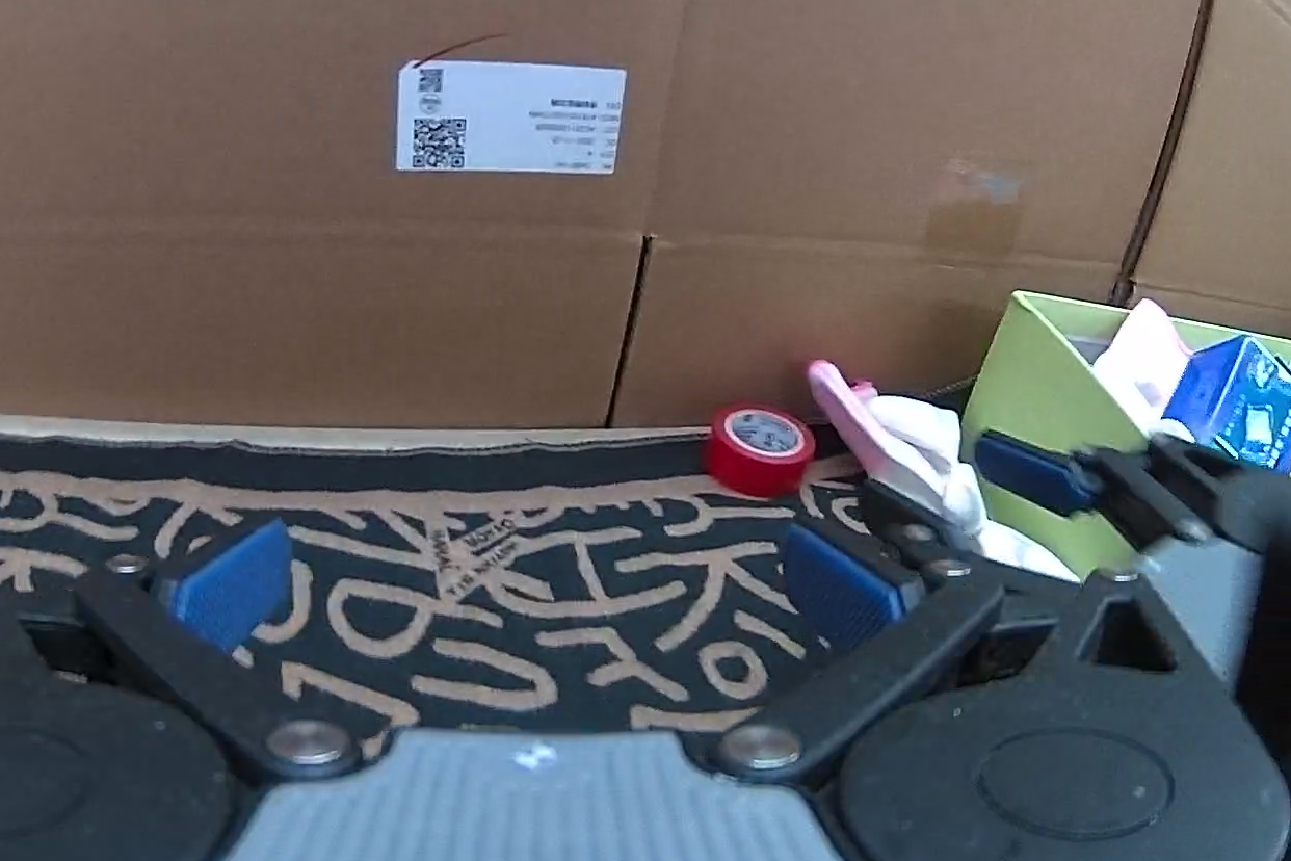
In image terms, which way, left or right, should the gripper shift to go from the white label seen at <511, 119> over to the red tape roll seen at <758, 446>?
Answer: Right
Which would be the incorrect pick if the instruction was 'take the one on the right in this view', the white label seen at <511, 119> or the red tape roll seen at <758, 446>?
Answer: The white label
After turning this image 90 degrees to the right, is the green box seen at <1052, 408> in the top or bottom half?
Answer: Bottom
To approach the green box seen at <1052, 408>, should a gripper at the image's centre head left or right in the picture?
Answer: Right
